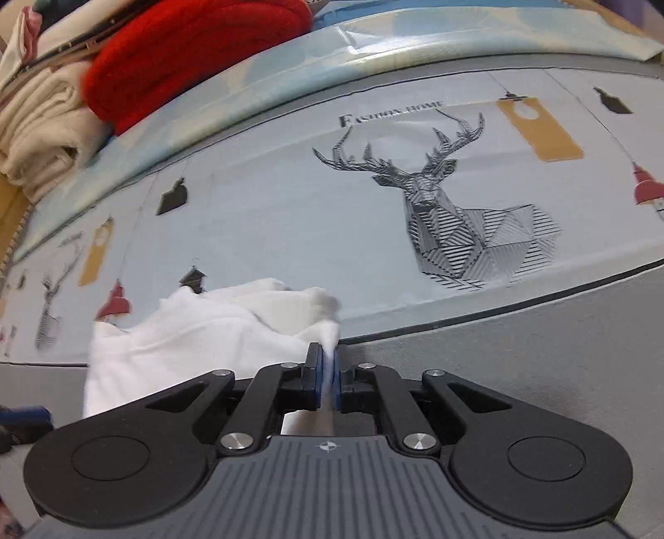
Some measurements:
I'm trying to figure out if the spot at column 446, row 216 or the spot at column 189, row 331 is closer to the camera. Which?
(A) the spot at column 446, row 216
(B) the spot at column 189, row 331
(B)
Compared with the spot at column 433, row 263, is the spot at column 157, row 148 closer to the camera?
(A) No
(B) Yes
(A)
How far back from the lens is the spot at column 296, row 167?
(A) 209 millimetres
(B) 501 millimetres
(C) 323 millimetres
(C)
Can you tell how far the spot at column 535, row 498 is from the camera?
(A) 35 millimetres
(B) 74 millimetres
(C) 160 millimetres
(A)
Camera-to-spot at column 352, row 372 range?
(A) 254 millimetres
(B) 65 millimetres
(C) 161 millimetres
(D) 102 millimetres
(D)
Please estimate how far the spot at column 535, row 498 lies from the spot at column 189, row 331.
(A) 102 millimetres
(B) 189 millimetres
(B)
